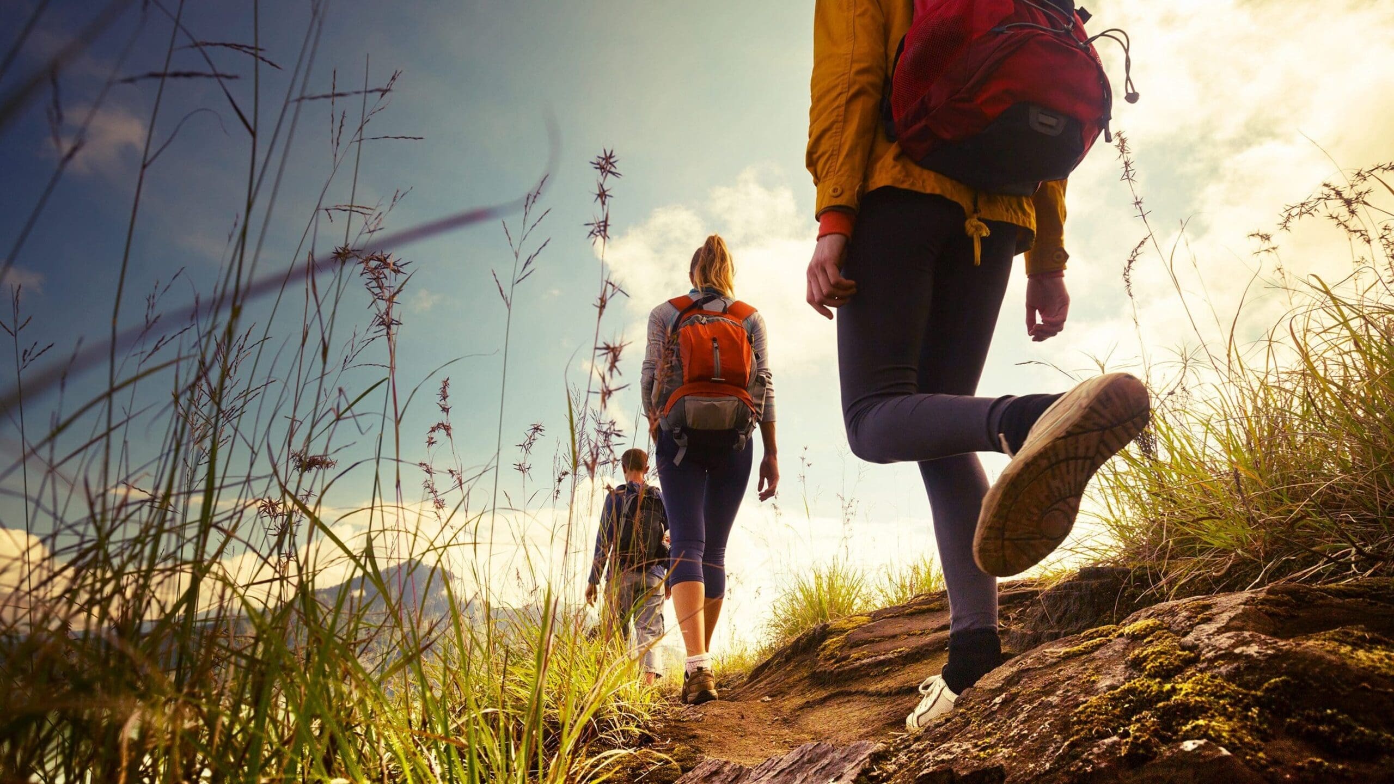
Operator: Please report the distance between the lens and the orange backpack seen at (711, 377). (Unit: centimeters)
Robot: Approximately 243.1 cm.
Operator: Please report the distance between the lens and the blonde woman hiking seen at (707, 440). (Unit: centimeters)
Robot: Approximately 243.7 cm.
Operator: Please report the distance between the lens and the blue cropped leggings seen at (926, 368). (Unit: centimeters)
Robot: Approximately 155.1 cm.
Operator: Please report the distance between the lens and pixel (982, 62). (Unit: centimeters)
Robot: Approximately 137.8 cm.
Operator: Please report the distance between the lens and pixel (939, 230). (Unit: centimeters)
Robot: Approximately 144.3 cm.
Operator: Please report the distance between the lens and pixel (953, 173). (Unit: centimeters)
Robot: Approximately 143.3 cm.
